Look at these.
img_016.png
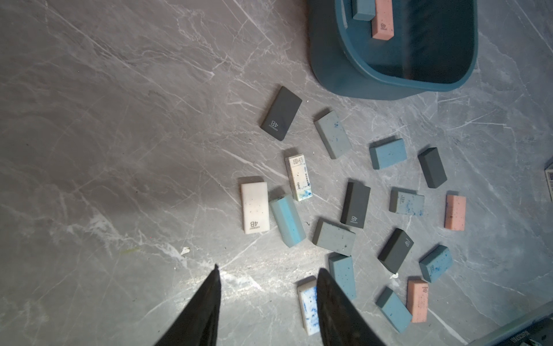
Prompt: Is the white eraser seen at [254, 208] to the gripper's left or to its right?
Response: left

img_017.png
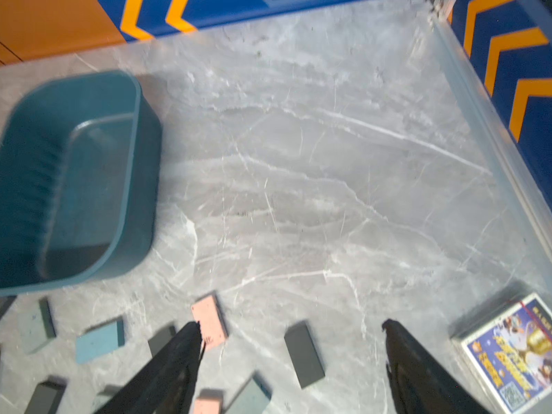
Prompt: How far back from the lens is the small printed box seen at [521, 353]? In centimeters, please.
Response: 20.6 cm

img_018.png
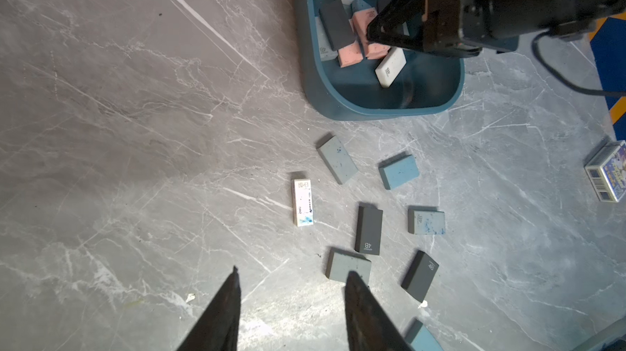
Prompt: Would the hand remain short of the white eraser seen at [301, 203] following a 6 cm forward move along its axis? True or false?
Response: true

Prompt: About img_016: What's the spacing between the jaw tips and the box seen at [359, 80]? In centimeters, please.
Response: 16.2 cm

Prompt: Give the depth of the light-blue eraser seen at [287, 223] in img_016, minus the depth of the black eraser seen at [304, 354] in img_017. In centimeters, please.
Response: -4.7 cm

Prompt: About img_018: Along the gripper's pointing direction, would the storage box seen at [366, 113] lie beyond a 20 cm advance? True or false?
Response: false

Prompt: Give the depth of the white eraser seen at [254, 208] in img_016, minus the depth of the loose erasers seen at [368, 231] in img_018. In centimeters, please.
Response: -6.8 cm

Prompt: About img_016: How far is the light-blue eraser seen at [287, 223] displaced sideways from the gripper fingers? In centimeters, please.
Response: 1.6 cm right

